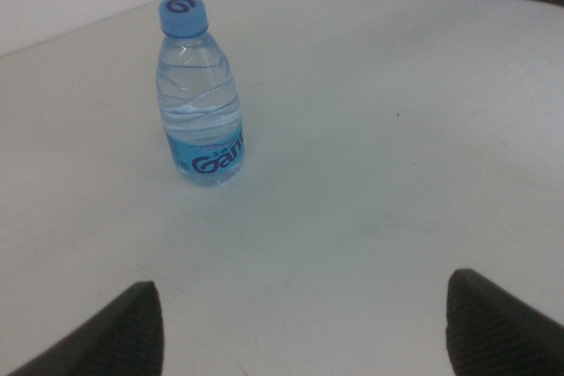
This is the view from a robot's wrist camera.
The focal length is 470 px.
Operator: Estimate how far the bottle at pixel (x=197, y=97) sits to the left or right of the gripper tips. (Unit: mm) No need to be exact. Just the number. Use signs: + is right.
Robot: -74
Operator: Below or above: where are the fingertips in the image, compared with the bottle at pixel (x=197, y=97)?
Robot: below
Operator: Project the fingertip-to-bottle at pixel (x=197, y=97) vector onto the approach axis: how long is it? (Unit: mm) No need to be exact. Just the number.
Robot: 243
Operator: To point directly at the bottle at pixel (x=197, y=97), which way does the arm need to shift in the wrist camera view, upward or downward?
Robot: up
